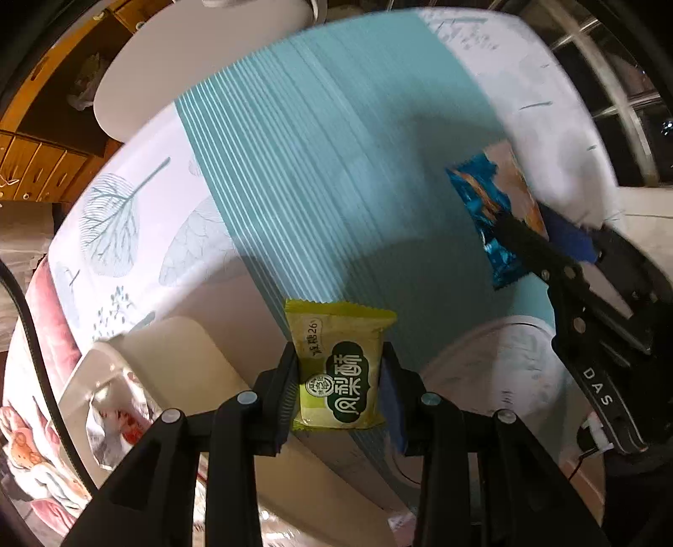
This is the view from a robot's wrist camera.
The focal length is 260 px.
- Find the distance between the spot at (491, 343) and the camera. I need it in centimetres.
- In camera coordinates, the spot at (491, 343) has a depth of 16.2 centimetres.
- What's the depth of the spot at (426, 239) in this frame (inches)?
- The z-distance from the camera to the spot at (426, 239) is 5.9 inches.
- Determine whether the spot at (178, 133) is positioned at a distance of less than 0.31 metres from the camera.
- Yep.
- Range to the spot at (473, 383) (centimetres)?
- In this image, the depth of the spot at (473, 383) is roughly 16.6 centimetres.
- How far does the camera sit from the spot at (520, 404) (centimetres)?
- The camera is separated from the spot at (520, 404) by 17.3 centimetres.
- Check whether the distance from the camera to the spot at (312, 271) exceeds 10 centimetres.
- Yep.
